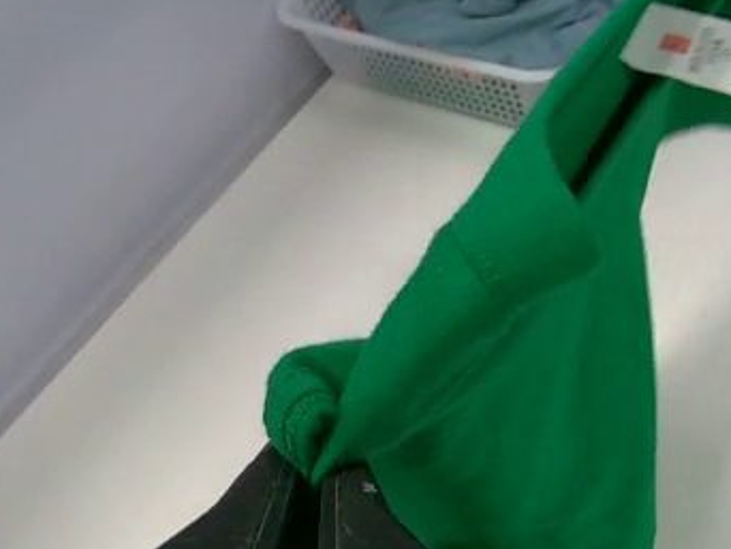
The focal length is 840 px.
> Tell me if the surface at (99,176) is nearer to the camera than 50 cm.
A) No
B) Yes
A
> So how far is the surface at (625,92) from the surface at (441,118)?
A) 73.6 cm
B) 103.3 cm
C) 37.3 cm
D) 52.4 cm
A
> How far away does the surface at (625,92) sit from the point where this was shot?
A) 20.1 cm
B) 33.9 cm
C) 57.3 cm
A
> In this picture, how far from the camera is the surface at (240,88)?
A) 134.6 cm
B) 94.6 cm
B
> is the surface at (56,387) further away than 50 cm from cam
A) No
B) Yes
B
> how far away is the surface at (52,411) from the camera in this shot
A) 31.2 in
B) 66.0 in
A
